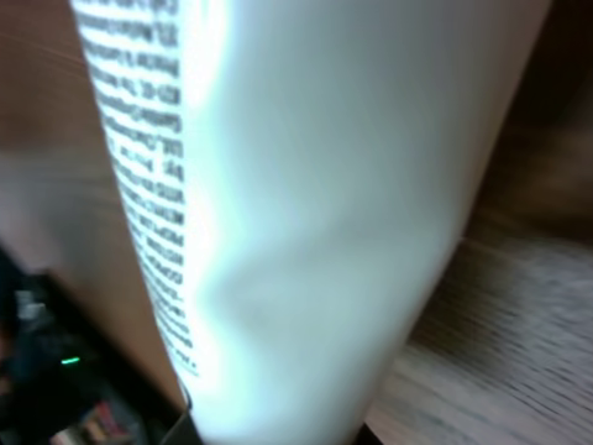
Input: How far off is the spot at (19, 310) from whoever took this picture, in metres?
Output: ~0.410 m.
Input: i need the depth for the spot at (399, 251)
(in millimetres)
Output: ~63 mm.
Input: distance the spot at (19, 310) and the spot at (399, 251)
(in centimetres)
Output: ~47.7 cm.
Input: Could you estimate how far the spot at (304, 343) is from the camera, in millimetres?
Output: ~65 mm.
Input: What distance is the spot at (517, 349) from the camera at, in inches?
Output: ~4.1 in.
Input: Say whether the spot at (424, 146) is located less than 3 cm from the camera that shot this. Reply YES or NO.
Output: NO.
